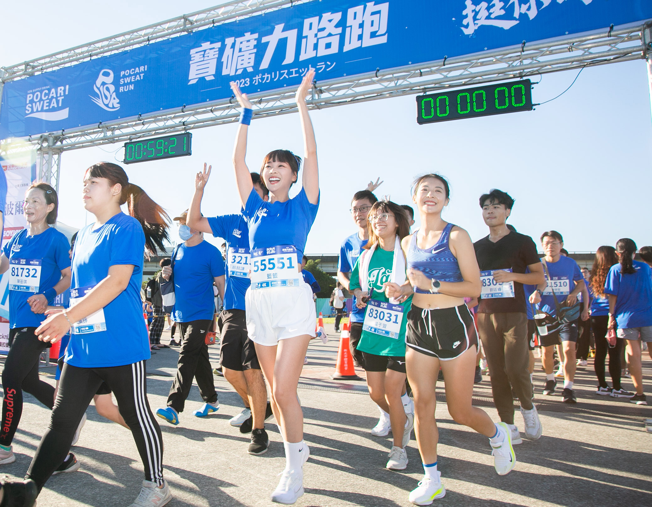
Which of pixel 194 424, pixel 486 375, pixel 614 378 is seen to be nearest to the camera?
pixel 194 424

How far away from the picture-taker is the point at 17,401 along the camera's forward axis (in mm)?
3223

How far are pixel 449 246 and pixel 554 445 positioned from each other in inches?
82.1

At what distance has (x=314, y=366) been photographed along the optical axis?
880cm

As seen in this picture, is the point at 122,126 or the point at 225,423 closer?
the point at 225,423

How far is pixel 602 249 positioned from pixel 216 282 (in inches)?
204

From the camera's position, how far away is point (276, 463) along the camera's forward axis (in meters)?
3.29

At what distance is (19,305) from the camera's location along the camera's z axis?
339 centimetres

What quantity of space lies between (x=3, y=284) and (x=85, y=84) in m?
5.89

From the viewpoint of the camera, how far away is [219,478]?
2957mm

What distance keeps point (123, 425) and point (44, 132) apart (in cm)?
1257

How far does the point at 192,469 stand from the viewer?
3.11 meters

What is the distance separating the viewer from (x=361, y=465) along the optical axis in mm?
3279

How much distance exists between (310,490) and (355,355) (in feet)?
4.57

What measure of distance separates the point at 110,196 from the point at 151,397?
3401 millimetres

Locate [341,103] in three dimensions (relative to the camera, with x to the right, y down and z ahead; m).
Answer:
(0.31, -3.04, 9.66)

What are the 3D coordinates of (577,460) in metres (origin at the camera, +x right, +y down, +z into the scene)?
(1.81, 1.49, 3.44)

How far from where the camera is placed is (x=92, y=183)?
270 cm

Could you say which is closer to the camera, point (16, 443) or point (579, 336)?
point (16, 443)

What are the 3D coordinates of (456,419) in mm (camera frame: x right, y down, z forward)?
(789, 1004, 2883)

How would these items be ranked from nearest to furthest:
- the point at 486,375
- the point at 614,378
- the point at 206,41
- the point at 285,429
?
the point at 285,429 < the point at 614,378 < the point at 486,375 < the point at 206,41

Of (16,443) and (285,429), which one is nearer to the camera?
(285,429)

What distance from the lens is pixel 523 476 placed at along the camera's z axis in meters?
3.09
